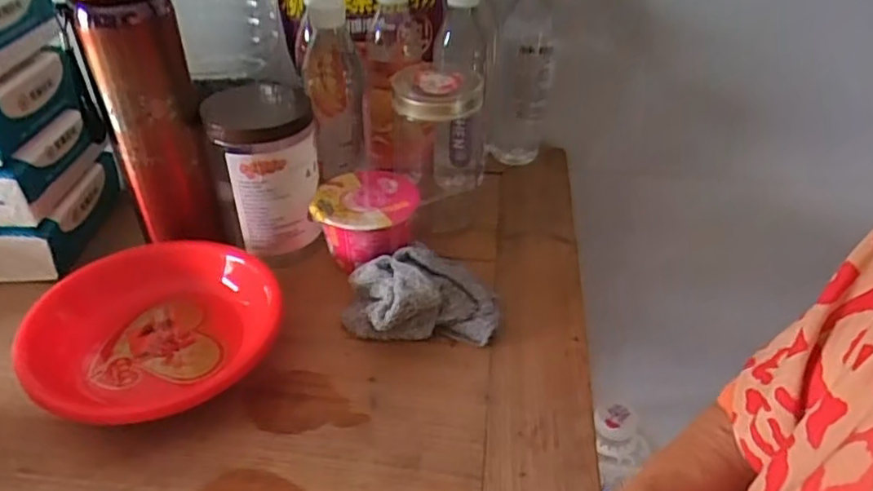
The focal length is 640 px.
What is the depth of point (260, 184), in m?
0.558
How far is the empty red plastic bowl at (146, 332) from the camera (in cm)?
50.4
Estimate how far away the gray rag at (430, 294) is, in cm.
55.1
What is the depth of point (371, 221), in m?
0.583
